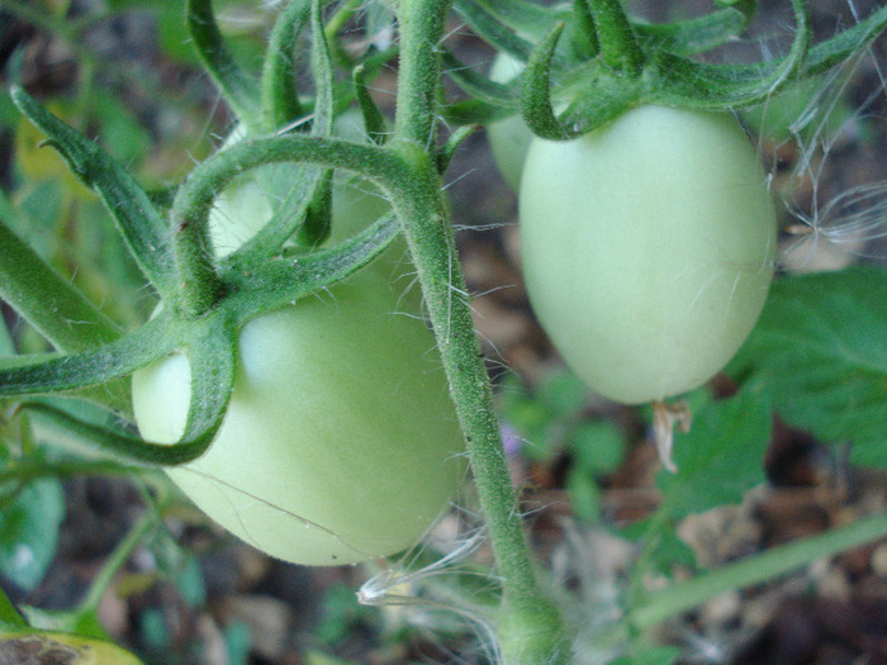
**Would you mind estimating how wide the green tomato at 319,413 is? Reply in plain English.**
Maybe 4.0 centimeters.

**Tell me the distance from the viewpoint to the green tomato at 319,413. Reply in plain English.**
Depth: 15.7 centimeters.

